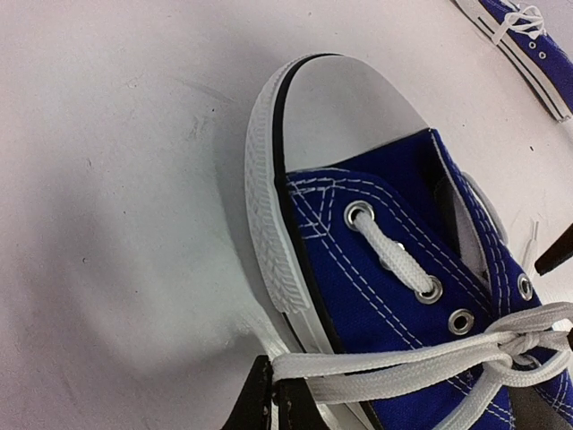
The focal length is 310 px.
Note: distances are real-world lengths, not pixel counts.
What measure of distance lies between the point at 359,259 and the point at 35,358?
12.4cm

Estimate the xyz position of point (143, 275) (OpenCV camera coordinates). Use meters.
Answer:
(-0.050, 0.024, 0.104)

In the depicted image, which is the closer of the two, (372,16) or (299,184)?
(299,184)

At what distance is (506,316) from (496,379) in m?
0.022

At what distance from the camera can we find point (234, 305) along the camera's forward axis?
10.9cm

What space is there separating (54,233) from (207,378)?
0.082 metres

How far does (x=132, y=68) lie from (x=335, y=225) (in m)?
0.127

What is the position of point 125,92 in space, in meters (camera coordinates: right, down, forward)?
(-0.074, -0.056, 0.127)

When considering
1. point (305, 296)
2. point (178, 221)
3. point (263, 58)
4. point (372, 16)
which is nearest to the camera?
point (305, 296)

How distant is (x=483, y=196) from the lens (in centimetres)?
9.7

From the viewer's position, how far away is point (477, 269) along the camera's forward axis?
86mm

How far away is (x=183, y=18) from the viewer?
15.4 centimetres

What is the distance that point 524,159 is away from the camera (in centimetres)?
20.5

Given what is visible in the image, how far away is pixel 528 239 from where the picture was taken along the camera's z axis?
17.2 centimetres

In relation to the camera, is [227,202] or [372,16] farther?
[372,16]

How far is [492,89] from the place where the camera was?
23.0 cm

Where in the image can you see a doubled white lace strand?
[394, 367]

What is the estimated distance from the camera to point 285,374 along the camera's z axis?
0.076 meters

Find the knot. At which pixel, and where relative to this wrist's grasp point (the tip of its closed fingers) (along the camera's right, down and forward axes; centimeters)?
(519, 345), offset (7.9, -0.7, -2.2)
